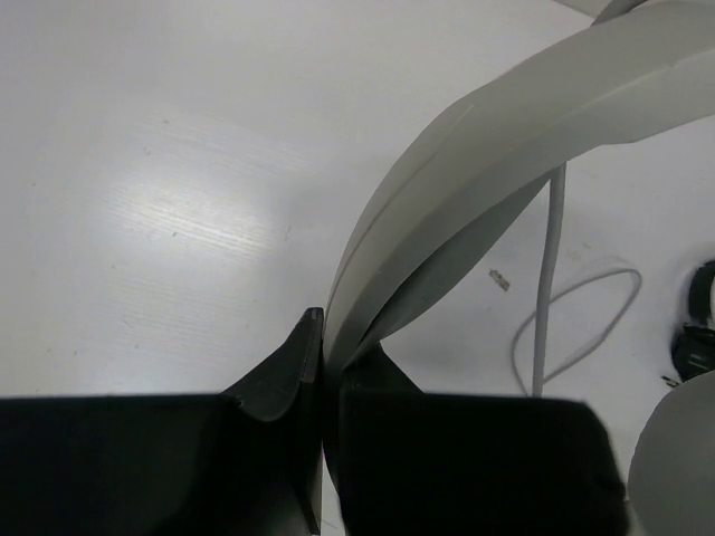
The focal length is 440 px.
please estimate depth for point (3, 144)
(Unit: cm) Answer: That's 39.3 cm.
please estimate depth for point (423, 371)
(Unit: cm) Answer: That's 48.6 cm.
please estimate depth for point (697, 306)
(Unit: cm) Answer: That's 50.4 cm.
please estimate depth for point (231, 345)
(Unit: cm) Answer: That's 44.6 cm.
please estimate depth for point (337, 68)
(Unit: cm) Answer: That's 43.8 cm.
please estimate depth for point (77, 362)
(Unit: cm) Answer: That's 42.1 cm.
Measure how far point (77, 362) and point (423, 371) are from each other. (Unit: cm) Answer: roughly 35.2 cm
